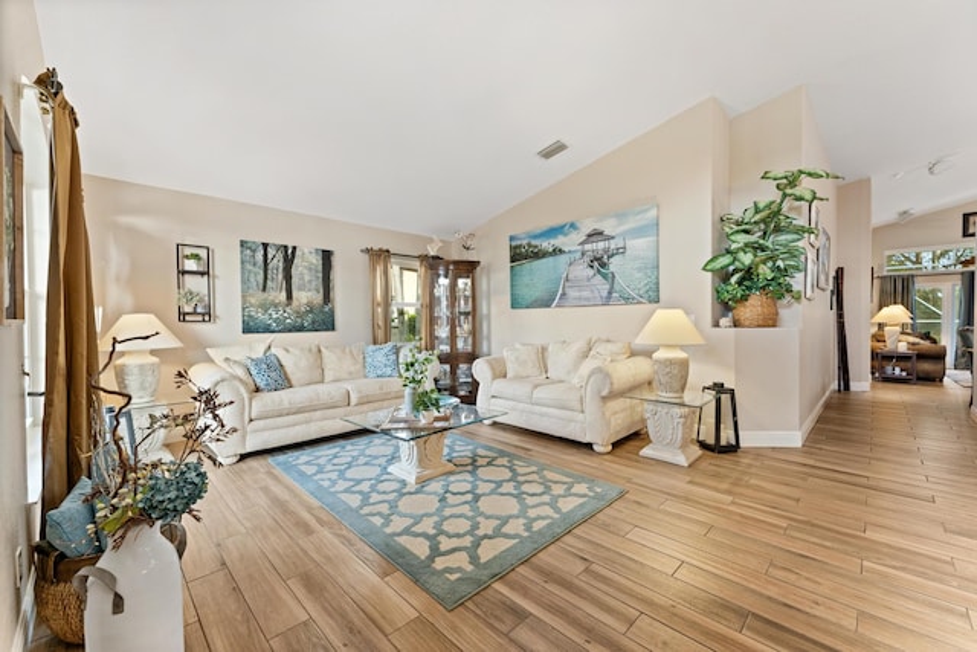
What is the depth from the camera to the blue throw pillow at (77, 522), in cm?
155.6
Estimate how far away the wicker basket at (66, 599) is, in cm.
149.6
